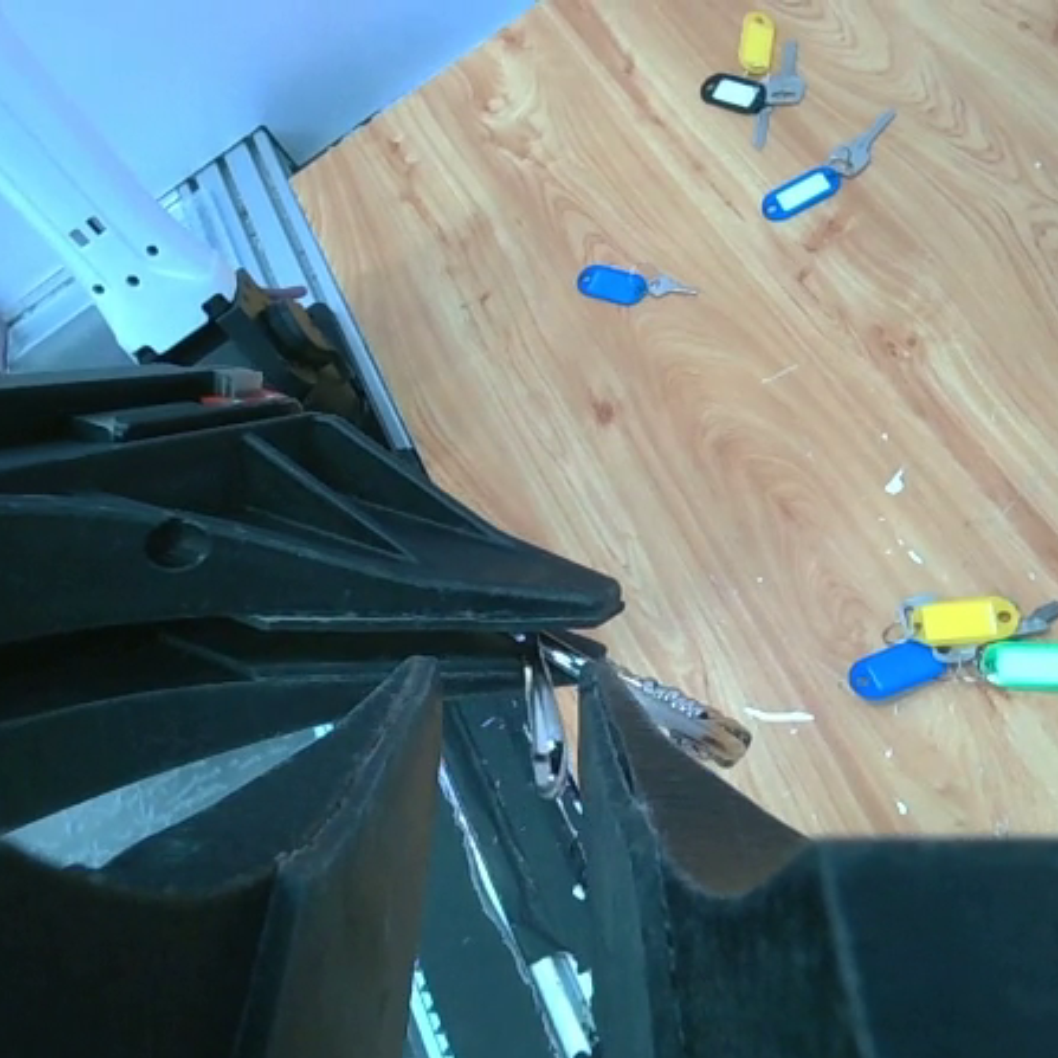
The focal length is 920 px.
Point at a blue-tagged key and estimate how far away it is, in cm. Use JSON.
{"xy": [910, 663], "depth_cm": 44.4}
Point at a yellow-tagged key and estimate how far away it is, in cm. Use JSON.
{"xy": [976, 621], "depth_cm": 44.2}
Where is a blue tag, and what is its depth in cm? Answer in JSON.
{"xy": [597, 282], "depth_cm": 59.0}
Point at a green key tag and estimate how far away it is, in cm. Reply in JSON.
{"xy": [1014, 663], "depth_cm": 43.0}
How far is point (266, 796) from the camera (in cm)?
8.9
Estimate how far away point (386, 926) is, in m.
0.103
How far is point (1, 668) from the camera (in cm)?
14.7
